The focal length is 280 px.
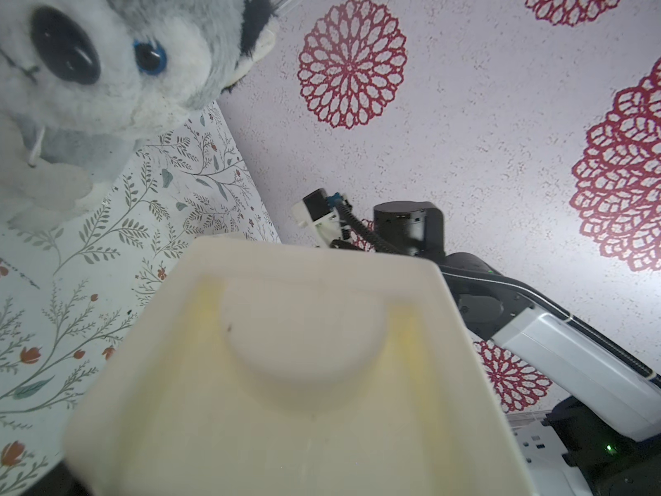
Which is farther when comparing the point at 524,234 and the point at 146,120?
the point at 524,234

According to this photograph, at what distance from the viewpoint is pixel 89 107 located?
103mm

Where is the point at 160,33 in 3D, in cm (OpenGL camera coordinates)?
(-7.3, 8.6, -10.7)

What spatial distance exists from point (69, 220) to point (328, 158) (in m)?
0.50

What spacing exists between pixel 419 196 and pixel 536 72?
0.26 m

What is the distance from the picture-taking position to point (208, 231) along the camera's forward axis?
39.8 cm

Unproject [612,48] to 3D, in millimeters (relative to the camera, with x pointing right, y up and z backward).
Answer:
(440, 298, -524)

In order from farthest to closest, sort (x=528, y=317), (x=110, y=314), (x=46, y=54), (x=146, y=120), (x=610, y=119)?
(x=610, y=119)
(x=528, y=317)
(x=110, y=314)
(x=146, y=120)
(x=46, y=54)

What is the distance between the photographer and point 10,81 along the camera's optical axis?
8.8cm

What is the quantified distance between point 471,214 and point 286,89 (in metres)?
0.46

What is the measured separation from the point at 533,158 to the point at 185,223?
2.053 ft

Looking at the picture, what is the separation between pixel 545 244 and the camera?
0.63m

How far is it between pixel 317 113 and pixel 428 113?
0.22 meters

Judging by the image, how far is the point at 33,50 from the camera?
8.6 centimetres

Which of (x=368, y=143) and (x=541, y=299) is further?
(x=368, y=143)

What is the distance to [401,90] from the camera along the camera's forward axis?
22.47 inches

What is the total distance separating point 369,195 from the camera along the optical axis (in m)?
0.64

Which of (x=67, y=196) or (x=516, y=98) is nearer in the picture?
(x=67, y=196)

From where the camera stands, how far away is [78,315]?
201 mm

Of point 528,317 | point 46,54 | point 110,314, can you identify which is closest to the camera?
point 46,54

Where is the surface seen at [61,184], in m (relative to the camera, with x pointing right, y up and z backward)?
(-0.154, 0.034, -0.135)

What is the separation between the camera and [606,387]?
327mm

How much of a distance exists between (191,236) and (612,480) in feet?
1.83
